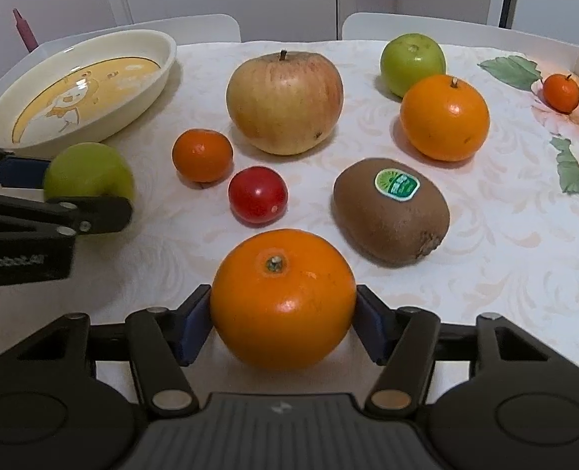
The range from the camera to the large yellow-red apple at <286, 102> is 196 millimetres.
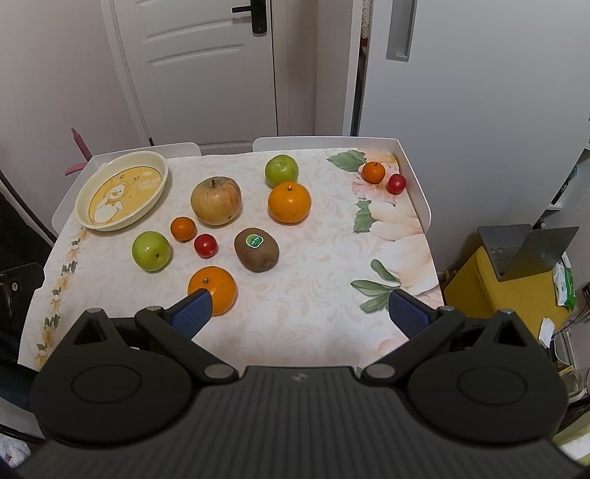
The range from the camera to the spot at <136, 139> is 1336 millimetres.
